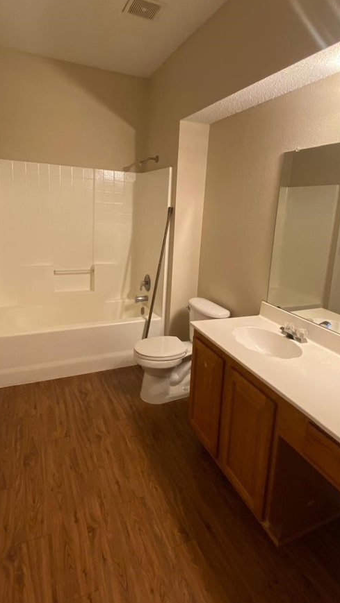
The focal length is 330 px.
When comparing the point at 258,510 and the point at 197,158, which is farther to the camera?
the point at 197,158

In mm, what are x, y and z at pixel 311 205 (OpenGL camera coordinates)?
(765, 530, -1700)

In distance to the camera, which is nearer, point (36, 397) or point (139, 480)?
point (139, 480)

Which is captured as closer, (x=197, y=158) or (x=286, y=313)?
(x=286, y=313)

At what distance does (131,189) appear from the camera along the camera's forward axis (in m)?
3.26

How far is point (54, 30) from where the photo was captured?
216 cm

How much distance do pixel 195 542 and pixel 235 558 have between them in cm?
17

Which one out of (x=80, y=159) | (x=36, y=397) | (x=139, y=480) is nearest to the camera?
(x=139, y=480)

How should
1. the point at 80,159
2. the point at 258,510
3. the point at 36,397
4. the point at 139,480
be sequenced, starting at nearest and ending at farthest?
the point at 258,510 → the point at 139,480 → the point at 36,397 → the point at 80,159

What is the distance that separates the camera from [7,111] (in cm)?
260

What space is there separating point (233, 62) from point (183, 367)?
80.7 inches

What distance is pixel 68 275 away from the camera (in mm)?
3255

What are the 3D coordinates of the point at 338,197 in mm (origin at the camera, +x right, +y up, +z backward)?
(829, 519, -1539)

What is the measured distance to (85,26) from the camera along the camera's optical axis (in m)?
2.07

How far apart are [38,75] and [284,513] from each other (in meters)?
3.46

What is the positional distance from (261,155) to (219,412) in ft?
5.04

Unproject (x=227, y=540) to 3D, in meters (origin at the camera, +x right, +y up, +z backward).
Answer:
(0.25, -1.04, -1.56)

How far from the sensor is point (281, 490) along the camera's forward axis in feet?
4.70

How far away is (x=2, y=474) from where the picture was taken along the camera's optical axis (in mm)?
1846

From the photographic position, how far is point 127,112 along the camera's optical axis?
9.79ft

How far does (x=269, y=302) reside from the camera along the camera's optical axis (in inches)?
80.8

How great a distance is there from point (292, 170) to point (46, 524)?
7.04 feet

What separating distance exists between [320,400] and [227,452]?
2.19 feet
